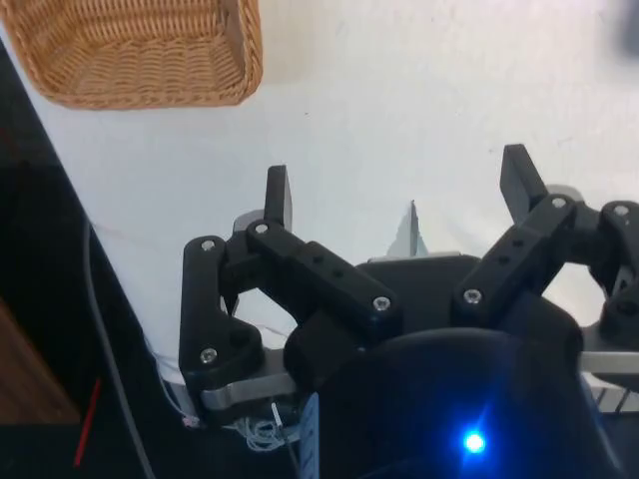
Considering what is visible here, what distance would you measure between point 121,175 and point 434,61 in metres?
0.349

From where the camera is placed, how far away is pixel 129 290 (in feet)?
2.650

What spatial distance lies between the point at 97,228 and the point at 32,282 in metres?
0.506

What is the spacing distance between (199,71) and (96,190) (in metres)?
0.226

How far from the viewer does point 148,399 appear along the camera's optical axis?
112.0cm

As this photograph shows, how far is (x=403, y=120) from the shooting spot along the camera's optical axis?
609 mm

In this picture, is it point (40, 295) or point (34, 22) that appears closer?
point (34, 22)

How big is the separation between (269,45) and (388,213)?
243 mm

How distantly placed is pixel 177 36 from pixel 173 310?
418mm

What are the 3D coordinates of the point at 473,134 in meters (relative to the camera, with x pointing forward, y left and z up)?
(0.623, -0.156, 0.119)

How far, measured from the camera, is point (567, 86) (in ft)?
1.912

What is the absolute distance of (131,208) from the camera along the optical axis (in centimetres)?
69.7

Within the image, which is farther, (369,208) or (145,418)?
(145,418)

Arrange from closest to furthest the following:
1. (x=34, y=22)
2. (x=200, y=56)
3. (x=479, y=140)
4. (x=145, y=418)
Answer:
(x=34, y=22), (x=200, y=56), (x=479, y=140), (x=145, y=418)

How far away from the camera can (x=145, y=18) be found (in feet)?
1.707

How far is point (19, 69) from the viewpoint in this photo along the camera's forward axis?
527 millimetres

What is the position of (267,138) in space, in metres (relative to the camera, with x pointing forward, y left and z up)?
(0.626, 0.056, 0.116)

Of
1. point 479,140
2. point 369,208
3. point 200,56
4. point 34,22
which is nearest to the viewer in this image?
point 34,22

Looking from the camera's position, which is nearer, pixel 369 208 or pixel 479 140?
pixel 479 140

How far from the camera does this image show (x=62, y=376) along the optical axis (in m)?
1.105

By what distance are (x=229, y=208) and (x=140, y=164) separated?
108 millimetres

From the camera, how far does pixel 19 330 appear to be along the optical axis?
95.3 centimetres

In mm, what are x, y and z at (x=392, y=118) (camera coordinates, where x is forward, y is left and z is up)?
(607, -71, 132)
